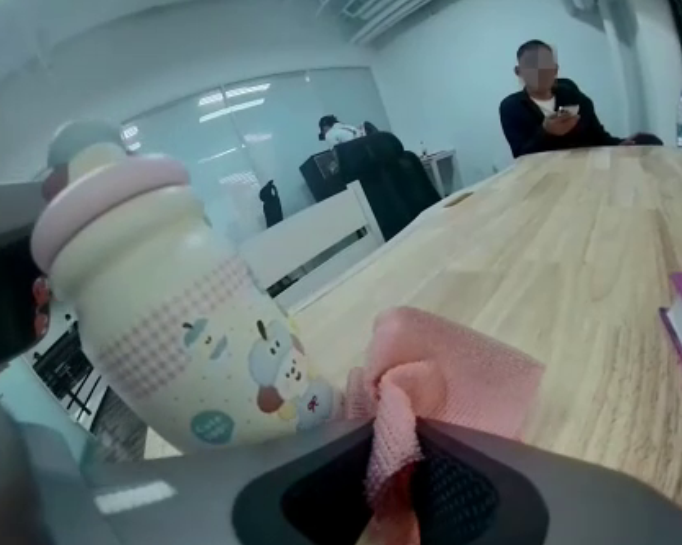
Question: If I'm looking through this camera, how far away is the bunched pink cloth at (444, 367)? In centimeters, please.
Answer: 10.1 cm

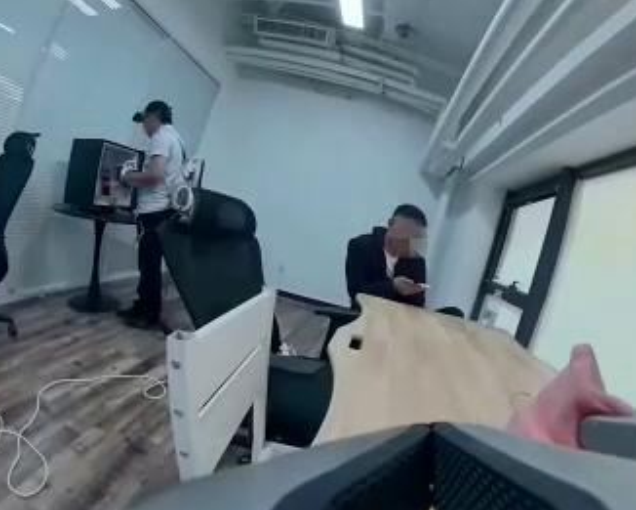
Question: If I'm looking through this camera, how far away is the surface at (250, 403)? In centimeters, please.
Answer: 59.6 cm

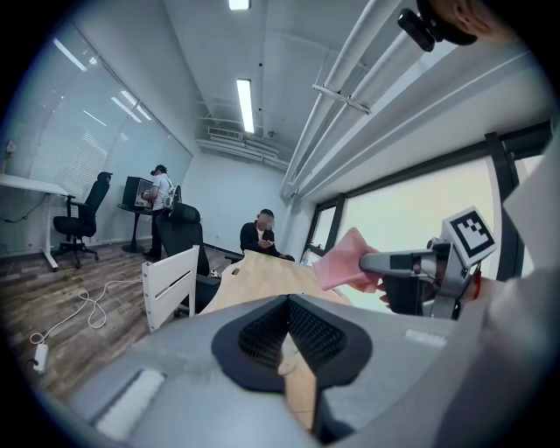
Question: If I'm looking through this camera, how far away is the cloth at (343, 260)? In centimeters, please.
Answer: 20.3 cm

